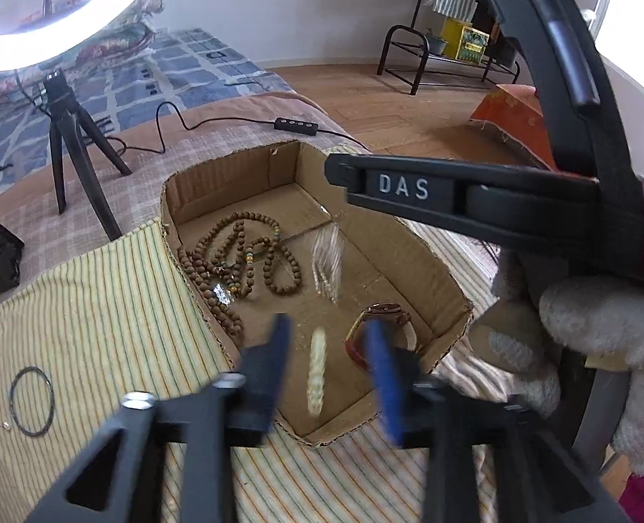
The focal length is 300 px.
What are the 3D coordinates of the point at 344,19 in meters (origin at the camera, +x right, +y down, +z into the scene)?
(0.132, -1.479, 1.420)

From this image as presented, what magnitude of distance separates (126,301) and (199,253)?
0.088m

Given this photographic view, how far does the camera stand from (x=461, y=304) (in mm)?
224

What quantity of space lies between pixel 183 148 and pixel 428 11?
6.638 ft

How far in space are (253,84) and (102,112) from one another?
0.360 m

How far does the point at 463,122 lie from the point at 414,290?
1.533 meters

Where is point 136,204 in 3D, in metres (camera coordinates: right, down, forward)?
(-0.227, -0.067, 0.316)

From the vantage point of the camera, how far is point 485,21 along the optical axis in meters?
1.433

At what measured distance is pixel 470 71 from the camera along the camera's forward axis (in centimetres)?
211.0

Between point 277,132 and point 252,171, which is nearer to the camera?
point 252,171

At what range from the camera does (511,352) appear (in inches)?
3.38

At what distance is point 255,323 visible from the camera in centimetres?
24.9

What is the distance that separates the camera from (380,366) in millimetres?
90

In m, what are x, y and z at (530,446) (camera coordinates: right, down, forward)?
(0.049, 0.045, 0.049)

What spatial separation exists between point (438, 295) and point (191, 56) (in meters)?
0.977

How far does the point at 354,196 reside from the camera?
9.9cm

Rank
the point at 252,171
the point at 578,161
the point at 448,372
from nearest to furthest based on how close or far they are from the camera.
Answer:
the point at 578,161, the point at 448,372, the point at 252,171

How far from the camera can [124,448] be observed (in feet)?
0.147

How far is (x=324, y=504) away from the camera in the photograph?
6.73 inches

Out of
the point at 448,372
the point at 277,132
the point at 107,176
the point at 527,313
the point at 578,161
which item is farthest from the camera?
the point at 277,132

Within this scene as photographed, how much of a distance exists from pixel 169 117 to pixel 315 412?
505 mm

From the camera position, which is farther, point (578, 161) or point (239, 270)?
point (239, 270)

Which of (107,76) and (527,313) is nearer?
(527,313)
